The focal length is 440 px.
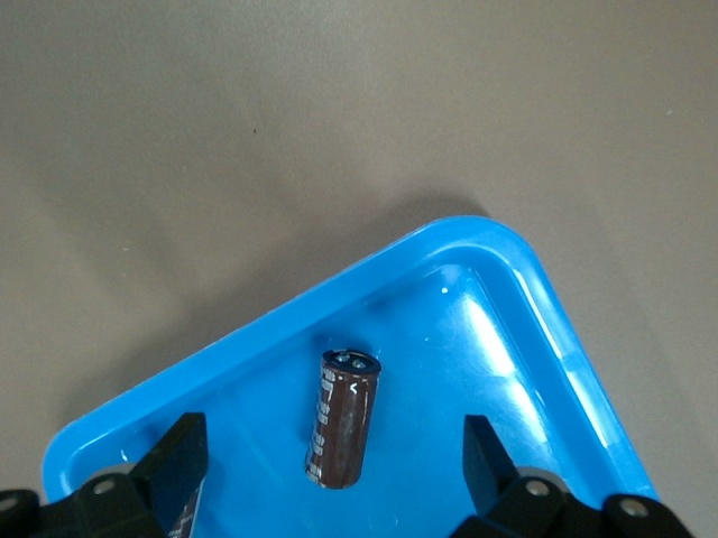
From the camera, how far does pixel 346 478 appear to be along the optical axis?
20.7 cm

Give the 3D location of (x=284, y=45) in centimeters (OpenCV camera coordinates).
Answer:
(-3.6, -10.6, 20.1)

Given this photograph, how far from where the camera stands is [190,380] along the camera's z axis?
196 millimetres

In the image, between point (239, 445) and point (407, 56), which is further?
point (239, 445)

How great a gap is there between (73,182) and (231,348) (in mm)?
119

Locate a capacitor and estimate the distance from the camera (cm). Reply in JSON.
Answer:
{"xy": [342, 418], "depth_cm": 19.7}

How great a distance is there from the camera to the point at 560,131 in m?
0.203

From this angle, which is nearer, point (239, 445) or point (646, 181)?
point (646, 181)

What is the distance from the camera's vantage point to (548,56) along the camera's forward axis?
19.7 cm

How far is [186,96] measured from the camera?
206 millimetres

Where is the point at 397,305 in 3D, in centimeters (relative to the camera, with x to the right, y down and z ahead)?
(1.8, 1.6, 21.9)

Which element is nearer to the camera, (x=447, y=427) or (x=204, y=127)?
(x=204, y=127)

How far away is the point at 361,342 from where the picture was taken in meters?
0.223

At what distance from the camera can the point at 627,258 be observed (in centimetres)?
21.2

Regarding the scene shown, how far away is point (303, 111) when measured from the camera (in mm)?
206

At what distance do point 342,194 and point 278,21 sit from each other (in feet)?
0.275

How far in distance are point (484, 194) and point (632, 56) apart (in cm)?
8.9

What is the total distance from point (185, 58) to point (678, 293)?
0.265m
